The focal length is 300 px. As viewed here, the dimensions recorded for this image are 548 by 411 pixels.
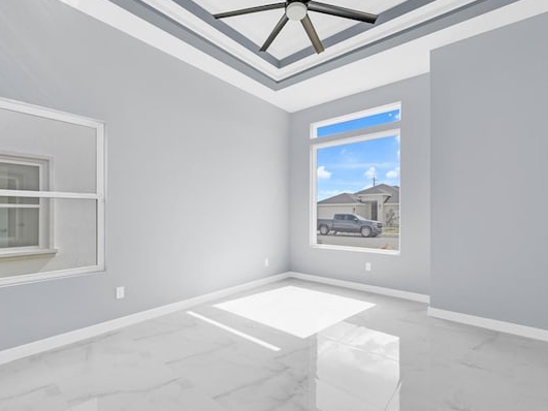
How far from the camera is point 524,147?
3.01 m

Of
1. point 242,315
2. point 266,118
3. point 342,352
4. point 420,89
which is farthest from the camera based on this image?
point 266,118

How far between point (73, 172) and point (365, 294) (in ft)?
12.9

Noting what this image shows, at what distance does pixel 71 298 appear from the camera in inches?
106

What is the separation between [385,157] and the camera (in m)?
4.55

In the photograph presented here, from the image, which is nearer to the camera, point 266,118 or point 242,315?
point 242,315

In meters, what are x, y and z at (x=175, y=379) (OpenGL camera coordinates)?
(-0.71, -1.26, -2.14)

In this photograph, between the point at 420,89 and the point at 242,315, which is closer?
the point at 242,315

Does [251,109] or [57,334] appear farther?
[251,109]

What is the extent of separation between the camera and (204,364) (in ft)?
7.74

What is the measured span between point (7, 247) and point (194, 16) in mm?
2843

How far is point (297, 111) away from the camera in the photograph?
546 centimetres

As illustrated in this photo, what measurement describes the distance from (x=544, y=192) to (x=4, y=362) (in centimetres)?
493

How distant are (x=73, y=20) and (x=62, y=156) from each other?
126 cm

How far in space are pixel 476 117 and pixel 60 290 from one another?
4485mm

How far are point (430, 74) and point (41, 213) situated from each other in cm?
437

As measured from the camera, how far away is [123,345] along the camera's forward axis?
2.64m

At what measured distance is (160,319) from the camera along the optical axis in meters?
3.26

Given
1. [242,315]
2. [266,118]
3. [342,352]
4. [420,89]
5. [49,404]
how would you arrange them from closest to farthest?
[49,404], [342,352], [242,315], [420,89], [266,118]

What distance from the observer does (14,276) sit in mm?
2472

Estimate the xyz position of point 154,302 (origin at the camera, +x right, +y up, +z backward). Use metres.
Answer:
(-1.36, -1.09, -3.34)

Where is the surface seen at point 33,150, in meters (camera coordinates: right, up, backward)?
(-2.16, 0.50, -2.65)

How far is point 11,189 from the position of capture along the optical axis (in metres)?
2.47
